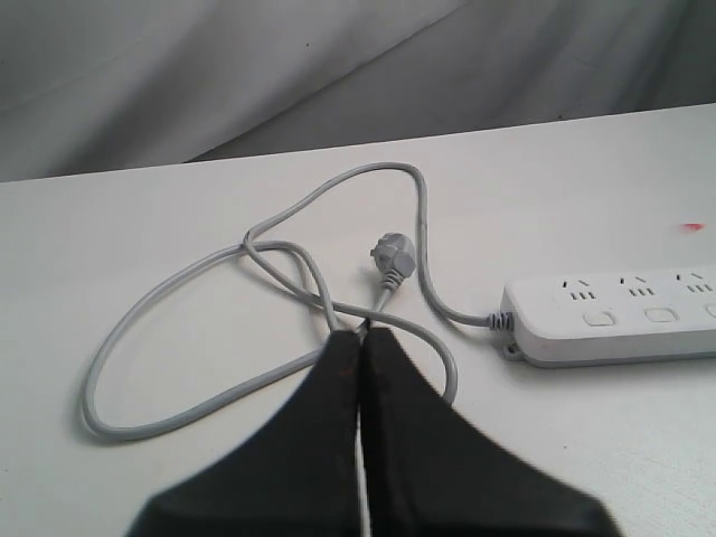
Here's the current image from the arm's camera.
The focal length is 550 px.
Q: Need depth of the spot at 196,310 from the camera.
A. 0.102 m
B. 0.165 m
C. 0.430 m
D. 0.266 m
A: C. 0.430 m
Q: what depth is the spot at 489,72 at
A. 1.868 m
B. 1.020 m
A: B. 1.020 m
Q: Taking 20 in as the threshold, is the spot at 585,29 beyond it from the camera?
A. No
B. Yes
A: B. Yes
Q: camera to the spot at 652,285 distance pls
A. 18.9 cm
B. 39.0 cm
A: B. 39.0 cm
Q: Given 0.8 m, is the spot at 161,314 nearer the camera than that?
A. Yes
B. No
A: A. Yes
